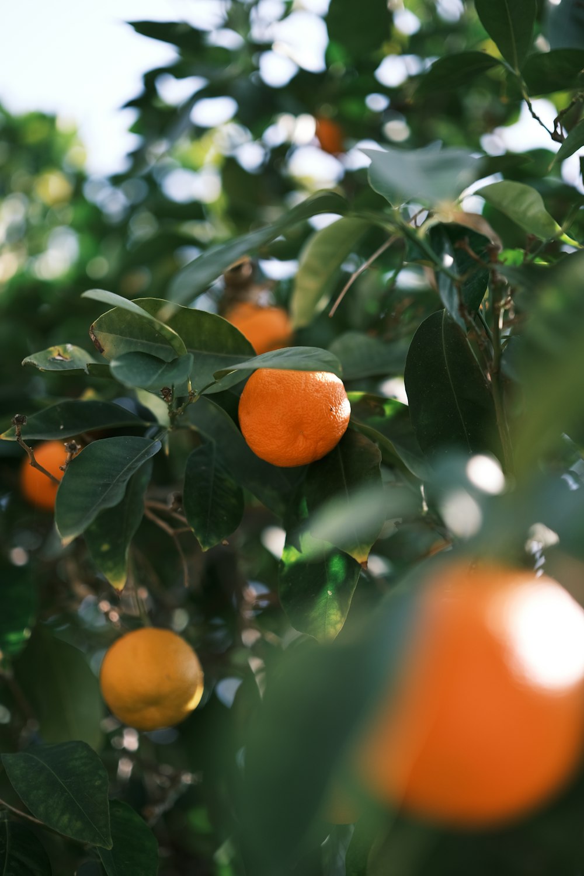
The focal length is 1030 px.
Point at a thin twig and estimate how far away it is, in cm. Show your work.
Location: (361, 270)
Edges: (328, 315), (395, 234)
Size in the image = sqrt((395 - 328)^2 + (315 - 234)^2) = 105 px
Physical size ≈ 6.7 cm
Distance from the camera = focal length * physical size / size in the image = 1030 * 6.7 / 105 = 65.7 cm
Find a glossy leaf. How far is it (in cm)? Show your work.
Location: (245, 246)
Edges: (168, 295), (338, 195)
Size in the image = sqrt((338 - 168)^2 + (295 - 195)^2) = 197 px
Physical size ≈ 11.5 cm
Distance from the camera = focal length * physical size / size in the image = 1030 * 11.5 / 197 = 60.1 cm
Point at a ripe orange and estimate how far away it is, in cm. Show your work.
Location: (293, 415)
Edges: (239, 418), (350, 411)
Size in the image = sqrt((350 - 239)^2 + (418 - 411)^2) = 111 px
Physical size ≈ 6.2 cm
Distance from the camera = focal length * physical size / size in the image = 1030 * 6.2 / 111 = 57.5 cm
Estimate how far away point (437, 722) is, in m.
0.395
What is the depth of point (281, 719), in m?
0.399
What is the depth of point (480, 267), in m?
0.589
